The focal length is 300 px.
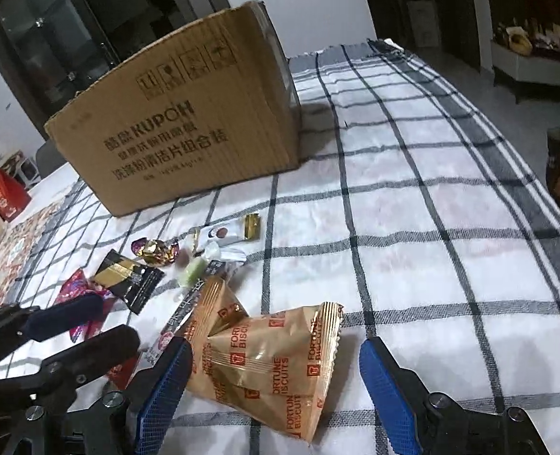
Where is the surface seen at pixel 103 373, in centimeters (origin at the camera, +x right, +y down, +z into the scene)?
(-8.1, 6.5, 10.5)

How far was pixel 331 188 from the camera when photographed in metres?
0.23

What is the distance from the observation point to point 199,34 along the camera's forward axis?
6.78 inches

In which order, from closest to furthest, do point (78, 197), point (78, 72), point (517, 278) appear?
point (517, 278) < point (78, 197) < point (78, 72)

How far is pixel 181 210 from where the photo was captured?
0.921 ft

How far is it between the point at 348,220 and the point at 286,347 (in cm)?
10.8

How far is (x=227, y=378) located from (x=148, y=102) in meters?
0.21

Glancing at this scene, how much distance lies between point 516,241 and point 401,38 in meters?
3.49

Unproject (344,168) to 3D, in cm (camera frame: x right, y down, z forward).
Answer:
(5.4, -5.0, 24.2)

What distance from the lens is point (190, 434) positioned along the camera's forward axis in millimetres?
127

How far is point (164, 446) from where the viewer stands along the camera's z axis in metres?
0.12

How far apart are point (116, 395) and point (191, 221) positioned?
20.6cm

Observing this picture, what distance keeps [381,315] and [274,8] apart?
1.39 meters

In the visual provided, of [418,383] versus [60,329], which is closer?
[418,383]

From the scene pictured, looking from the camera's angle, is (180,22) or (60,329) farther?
(180,22)

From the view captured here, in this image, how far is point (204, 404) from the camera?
138 millimetres

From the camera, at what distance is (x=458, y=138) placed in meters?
0.23

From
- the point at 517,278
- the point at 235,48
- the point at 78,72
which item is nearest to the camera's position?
the point at 517,278

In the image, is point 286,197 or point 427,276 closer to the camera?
point 427,276

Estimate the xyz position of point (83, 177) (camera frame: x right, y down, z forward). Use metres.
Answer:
(-0.217, -0.061, 0.274)

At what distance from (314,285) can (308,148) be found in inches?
6.13

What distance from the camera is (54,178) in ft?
2.46

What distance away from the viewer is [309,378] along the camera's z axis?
118 millimetres
